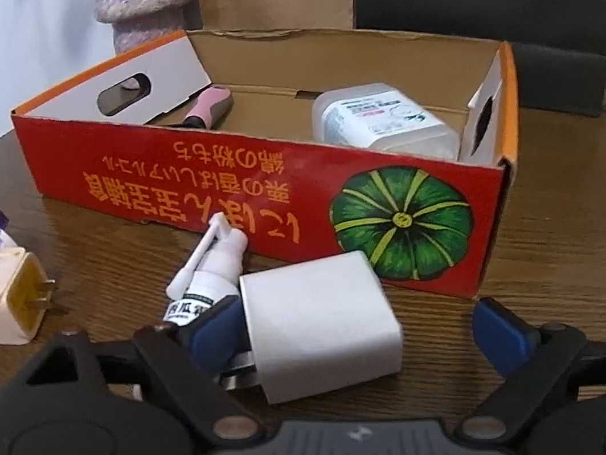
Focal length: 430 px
Looking at the gripper camera image, is the white charger block at <324, 328> narrower than 30 millimeters?
1. Yes
2. No
2
What 3D move in camera directions (left/right, up/down, forward/back) takes the red cardboard box at <304, 199> to the position of the white charger block at <324, 328>?
1. right: 11 millimeters, then up: 43 millimeters, then back: 38 millimeters
2. right: 11 millimeters, then down: 43 millimeters, then back: 38 millimeters
2
For the white charger block at <324, 328> to reach the white bottle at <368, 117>, which depth direction relative to the camera is needed: farther or closer?
1. farther
2. closer
1
In image coordinates, must the white bottle move up or down to reach the red cardboard box at <304, 199>?
1. down
2. up
1
